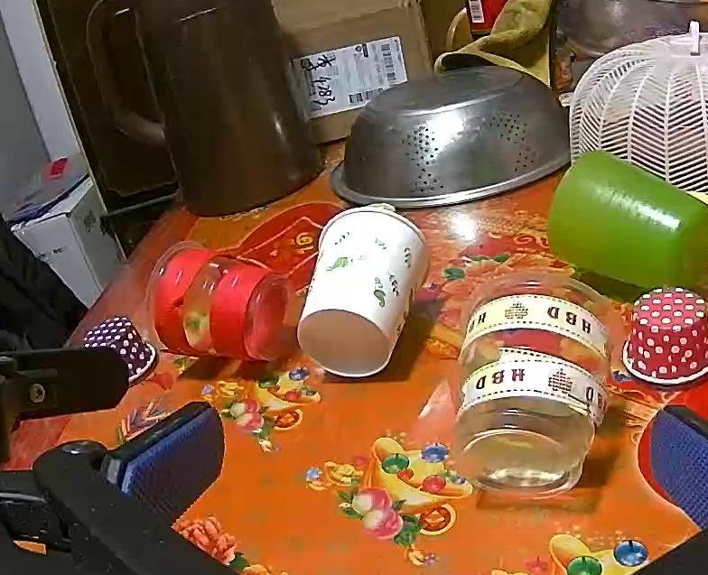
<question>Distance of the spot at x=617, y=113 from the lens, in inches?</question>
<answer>17.0</answer>
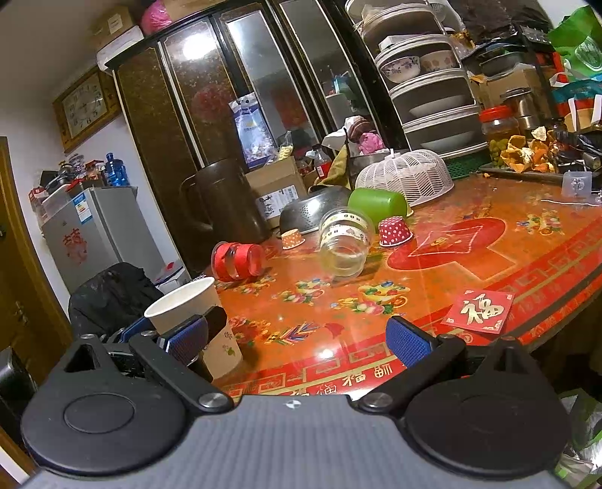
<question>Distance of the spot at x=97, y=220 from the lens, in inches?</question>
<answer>48.9</answer>
